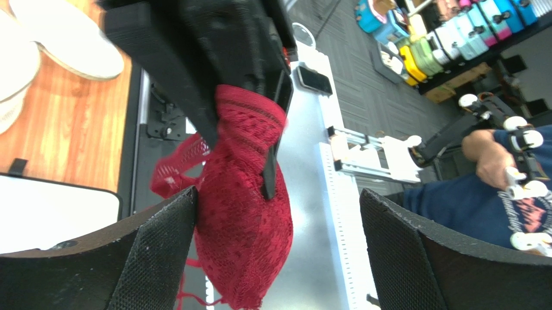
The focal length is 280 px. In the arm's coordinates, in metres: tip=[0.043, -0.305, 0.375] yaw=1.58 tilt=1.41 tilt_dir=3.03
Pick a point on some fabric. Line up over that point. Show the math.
Fabric: pixel (244, 226)
Going straight down, the gripper lands at: (132, 264)
Error right in the image ≈ -0.023 m (measured in the arm's xy plane; from this camera angle, the point appears right of the landing spot)
Error up in the image ≈ -0.023 m (measured in the arm's xy plane; from this camera angle, the point appears above the landing spot)
Image right, in the arm's axes = (cos(yaw), sin(yaw)) = (cos(1.58), sin(1.58)) = (-0.009, 1.000)
Image up, in the arm's axes = (-sin(yaw), cos(yaw)) = (-1.000, -0.009)
Move = error right · image right + error up · image up = -0.023 · (-0.009, 1.000) + (-0.023) · (-1.000, -0.009) = (0.023, -0.023) m
New position = tip + move = (0.043, -0.305) + (0.023, -0.023) = (0.066, -0.328) m
Distance to move = √(0.023² + (-0.023)²) = 0.033 m
Lined up before the move (within 0.02 m)? 0.033 ≥ 0.02, so no
